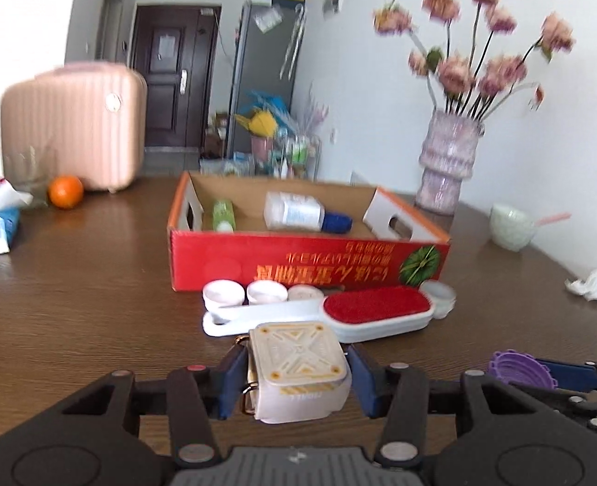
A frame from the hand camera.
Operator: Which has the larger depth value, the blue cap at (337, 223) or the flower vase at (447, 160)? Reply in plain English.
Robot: Between the blue cap at (337, 223) and the flower vase at (447, 160), the object deeper in the scene is the flower vase.
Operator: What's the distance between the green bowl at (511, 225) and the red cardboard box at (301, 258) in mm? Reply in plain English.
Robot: The distance from the green bowl at (511, 225) to the red cardboard box at (301, 258) is 494 mm.
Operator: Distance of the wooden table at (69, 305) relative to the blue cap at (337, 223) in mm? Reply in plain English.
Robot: The distance separating the blue cap at (337, 223) and the wooden table at (69, 305) is roughly 388 mm.
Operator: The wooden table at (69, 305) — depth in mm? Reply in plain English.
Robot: From the viewpoint of this photo, the wooden table at (69, 305) is 289 mm away.
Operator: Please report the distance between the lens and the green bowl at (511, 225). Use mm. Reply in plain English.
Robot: The green bowl at (511, 225) is at a depth of 602 mm.
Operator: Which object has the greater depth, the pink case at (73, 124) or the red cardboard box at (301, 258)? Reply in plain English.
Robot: For the pink case at (73, 124) versus the red cardboard box at (301, 258), the deeper object is the pink case.
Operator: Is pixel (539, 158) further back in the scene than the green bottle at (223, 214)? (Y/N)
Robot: Y
